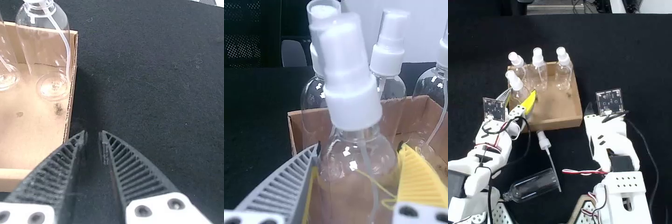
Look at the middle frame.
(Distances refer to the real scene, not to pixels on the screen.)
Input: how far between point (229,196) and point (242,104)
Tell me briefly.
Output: Roughly 0.146 m.
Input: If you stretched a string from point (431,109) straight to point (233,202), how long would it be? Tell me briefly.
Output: 0.190 m
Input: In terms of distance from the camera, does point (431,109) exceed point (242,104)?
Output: nope
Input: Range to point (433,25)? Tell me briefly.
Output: Depth: 0.775 m.
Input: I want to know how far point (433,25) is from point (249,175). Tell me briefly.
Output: About 0.815 m apart.
